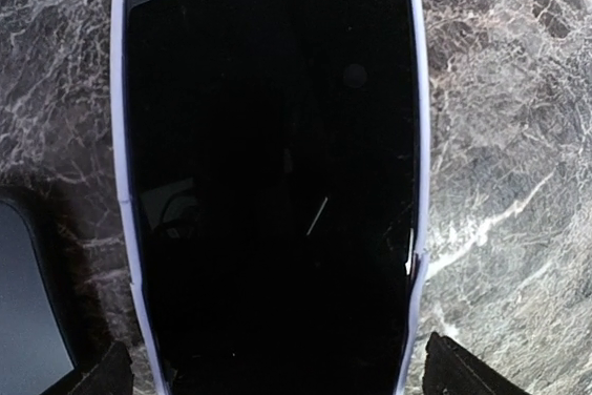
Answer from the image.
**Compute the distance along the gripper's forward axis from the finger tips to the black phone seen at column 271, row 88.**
About 2.2 cm.

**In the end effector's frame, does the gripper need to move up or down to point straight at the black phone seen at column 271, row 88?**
Up.

